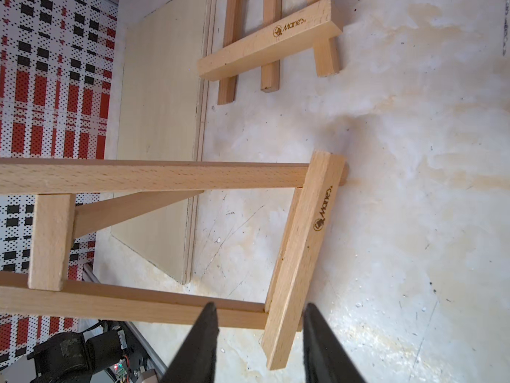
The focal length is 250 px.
Is the easel located at (3, 292) to the gripper's left or to its right? left
Estimate how far the pale wooden board located at (164, 93) sits to the left or right of the gripper tips. Answer in millimetres. Just the number. Count left as positive. +167
How much more forward travel do the fingers need to be level with the pale wooden board located at (164, 93), in millimetres? Just the number. 404
How much more must the gripper move forward for its fingers to be level with the easel located at (3, 292), in millimetres? Just the number. 47
